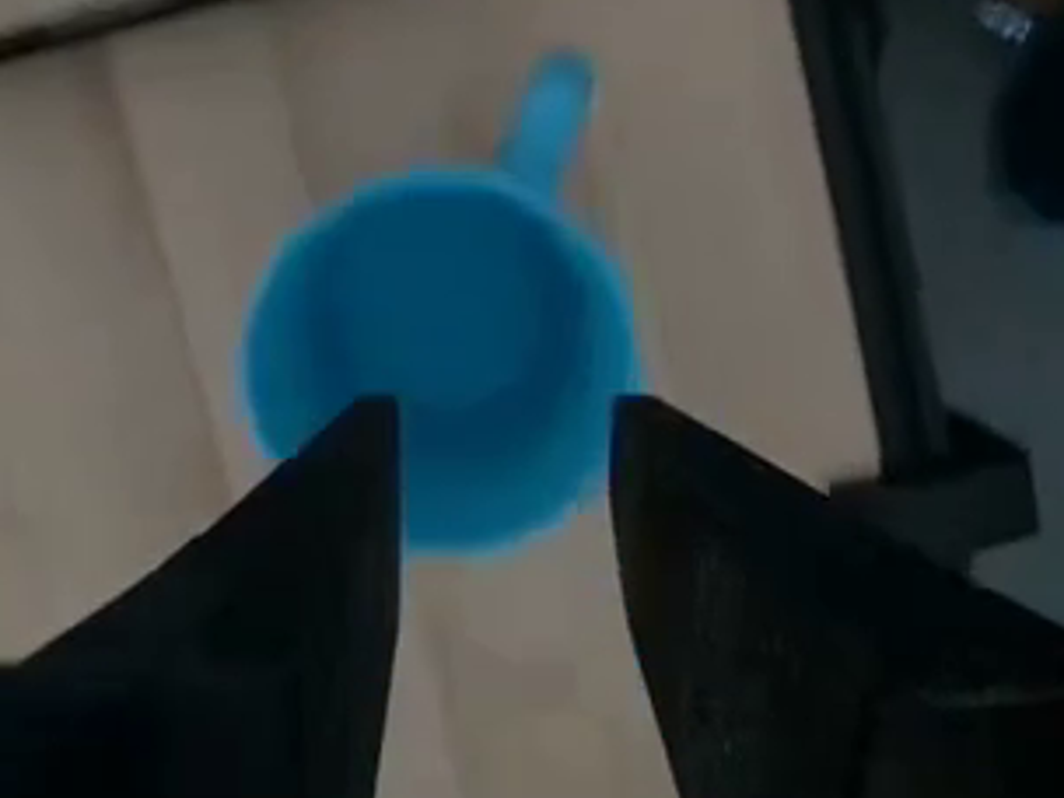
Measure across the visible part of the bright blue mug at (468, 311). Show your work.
Real size ≈ 8.6 cm
Edges: (241, 351), (624, 284)
Apparent size = sqrt((624 - 241)^2 + (351 - 284)^2) = 389 px
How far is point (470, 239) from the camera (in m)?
0.276
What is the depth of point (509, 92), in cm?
34.0
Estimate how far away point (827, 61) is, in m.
0.341
